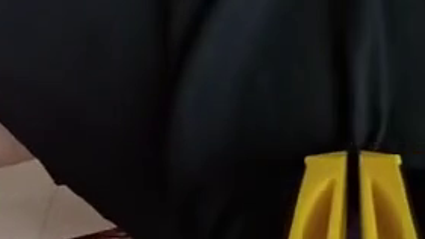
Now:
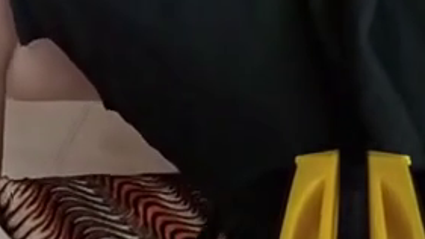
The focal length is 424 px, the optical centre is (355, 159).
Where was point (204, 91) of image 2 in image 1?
[138, 163]
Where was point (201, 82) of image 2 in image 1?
[133, 153]
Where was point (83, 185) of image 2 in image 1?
out of view
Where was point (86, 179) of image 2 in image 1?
out of view
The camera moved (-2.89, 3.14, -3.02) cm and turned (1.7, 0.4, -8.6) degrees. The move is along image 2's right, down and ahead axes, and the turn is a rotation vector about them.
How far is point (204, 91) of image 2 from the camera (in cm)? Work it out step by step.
Same point in image 1: (138, 163)
Lens distortion: too large to triangulate
Depth ≈ 24.5 cm
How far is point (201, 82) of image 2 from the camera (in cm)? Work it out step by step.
Same point in image 1: (133, 153)
Lens distortion: too large to triangulate
Depth ≈ 24.5 cm
